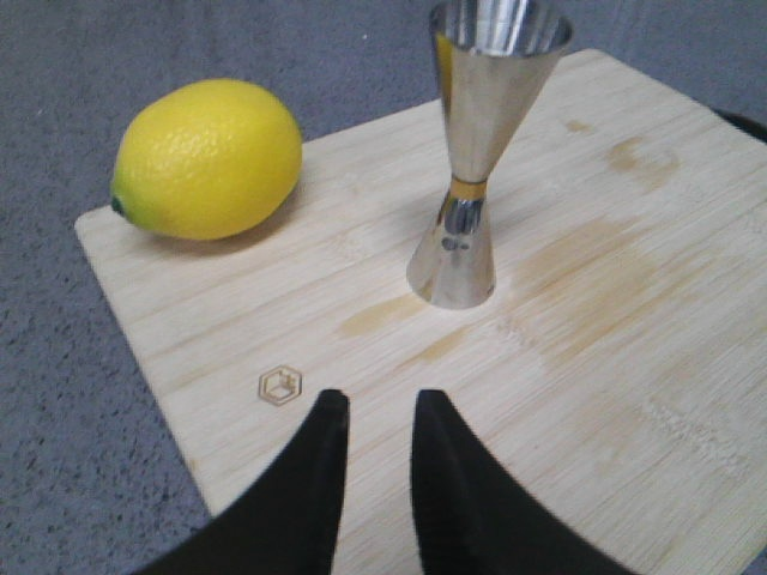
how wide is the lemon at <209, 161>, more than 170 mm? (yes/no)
No
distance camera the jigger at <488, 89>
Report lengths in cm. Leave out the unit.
18.6
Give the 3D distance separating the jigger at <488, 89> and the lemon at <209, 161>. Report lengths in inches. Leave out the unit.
4.6
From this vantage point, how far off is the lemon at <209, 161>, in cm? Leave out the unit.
23.8
